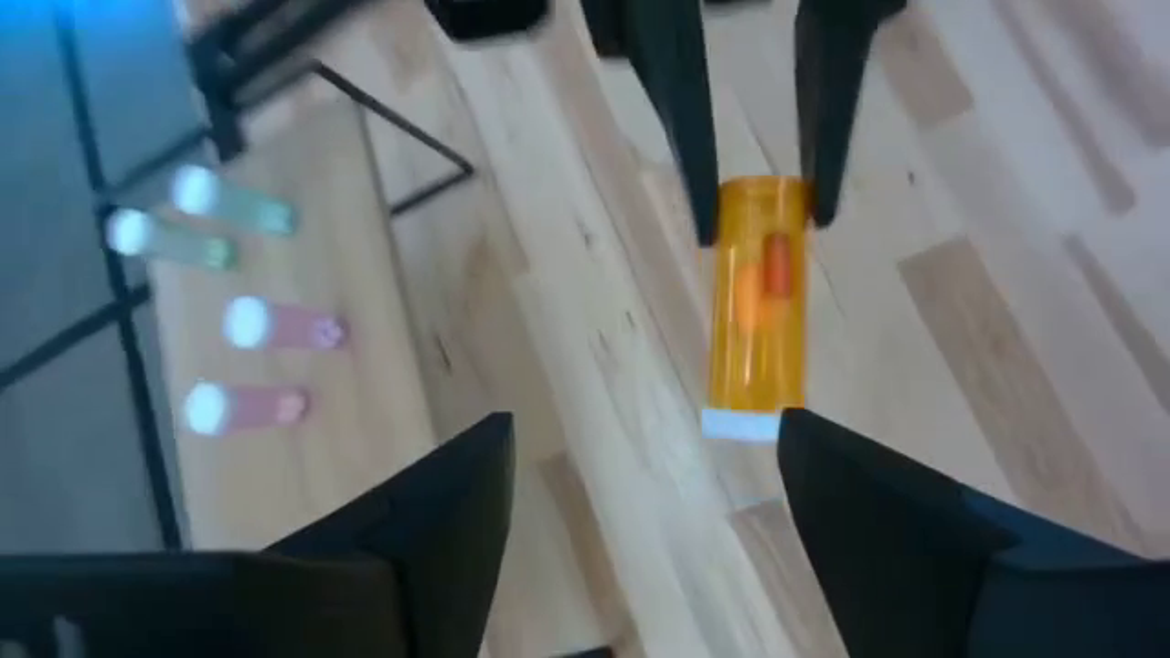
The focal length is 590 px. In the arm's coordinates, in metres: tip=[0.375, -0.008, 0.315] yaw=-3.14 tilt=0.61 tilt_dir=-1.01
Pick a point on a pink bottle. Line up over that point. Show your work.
Pink bottle: at (265, 326)
Going straight down, the gripper lands at: (770, 430)
Gap right in the image ≈ -0.232 m
Gap up in the image ≈ 0.053 m
Image right, in the arm's axes = (cos(yaw), sin(yaw)) = (cos(-3.14), sin(-3.14)) = (-1.000, -0.002)
Image up, in the arm's axes = (-sin(yaw), cos(yaw)) = (0.002, -1.000)
Move = gap right × image right + gap up × image up = -0.232 × (-1.000, -0.002) + 0.053 × (0.002, -1.000) = (0.232, -0.053) m
Target = tip + move = (0.375, -0.008) + (0.232, -0.053) = (0.607, -0.061) m
Distance to move = √(0.232² + (-0.053)²) = 0.238 m
Lined up to begin with (within 0.02 m)? 0.238 ≥ 0.02, so no
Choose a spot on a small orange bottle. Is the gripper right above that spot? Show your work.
Small orange bottle: at (757, 337)
Going straight down, the gripper lands at: (770, 430)
Gap right in the image ≈ 0.018 m (measured in the arm's xy plane; from this camera angle, the point appears left of the landing spot)
Gap up in the image ≈ 0.022 m
Image right, in the arm's axes = (cos(yaw), sin(yaw)) = (cos(-3.14), sin(-3.14)) = (-1.000, -0.002)
Image up, in the arm's axes = (-sin(yaw), cos(yaw)) = (0.002, -1.000)
Move = gap right × image right + gap up × image up = 0.018 × (-1.000, -0.002) + 0.022 × (0.002, -1.000) = (-0.018, -0.022) m
Target = tip + move = (0.375, -0.008) + (-0.018, -0.022) = (0.357, -0.030) m
Distance to move = √((-0.018)² + (-0.022)²) = 0.028 m
Lined up (within 0.02 m)? 0.028 ≥ 0.02, so no
